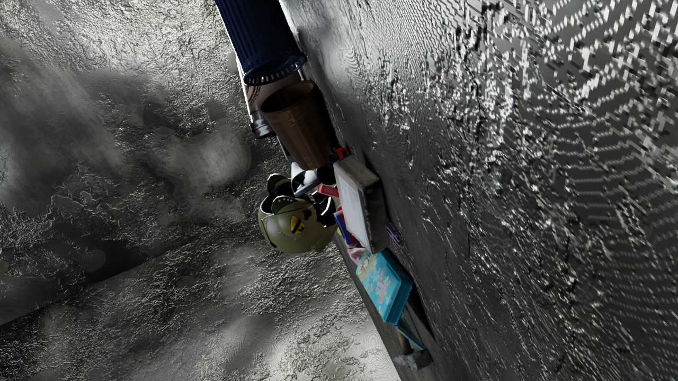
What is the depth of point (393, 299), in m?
0.977
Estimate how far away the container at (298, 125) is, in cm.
109.7
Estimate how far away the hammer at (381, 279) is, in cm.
130.5
